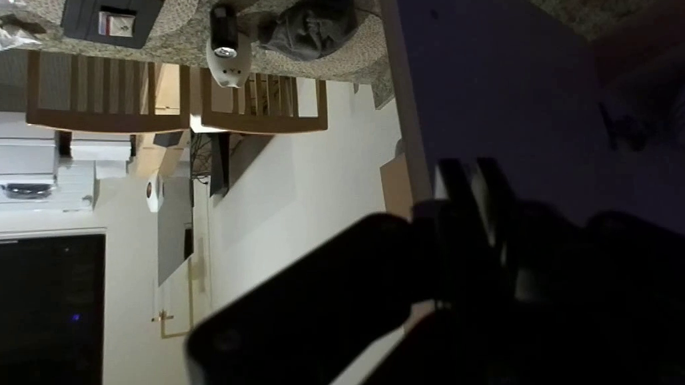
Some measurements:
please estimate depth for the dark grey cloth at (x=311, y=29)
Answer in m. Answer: About 1.233 m.
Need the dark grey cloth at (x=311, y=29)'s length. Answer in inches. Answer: About 10.8 in.
